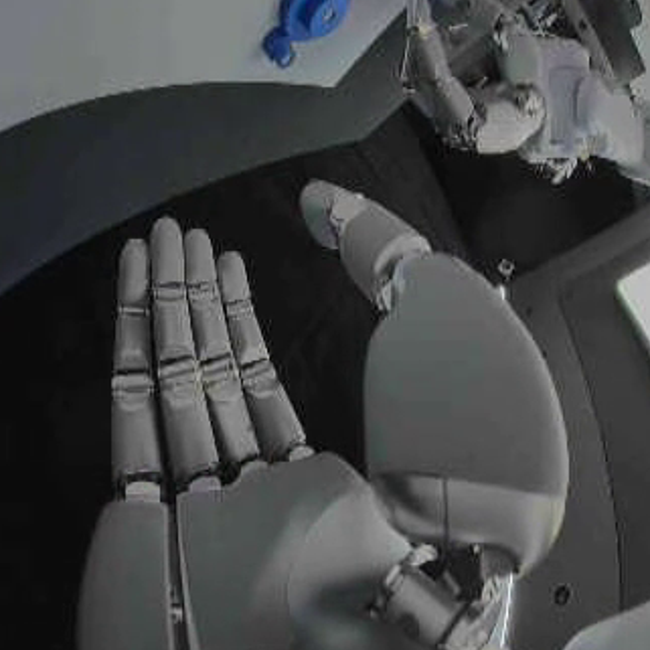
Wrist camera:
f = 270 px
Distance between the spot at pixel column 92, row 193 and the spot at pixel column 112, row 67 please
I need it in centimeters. Around 11.6 centimeters.
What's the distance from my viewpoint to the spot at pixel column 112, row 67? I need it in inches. 3.6 inches.
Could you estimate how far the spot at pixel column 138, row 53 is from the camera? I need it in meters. Roughly 0.097 meters.
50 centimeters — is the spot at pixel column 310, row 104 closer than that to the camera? yes
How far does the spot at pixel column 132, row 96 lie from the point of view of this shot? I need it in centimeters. Close to 12.6 centimeters.
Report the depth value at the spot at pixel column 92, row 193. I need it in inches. Roughly 6.6 inches from the viewpoint.
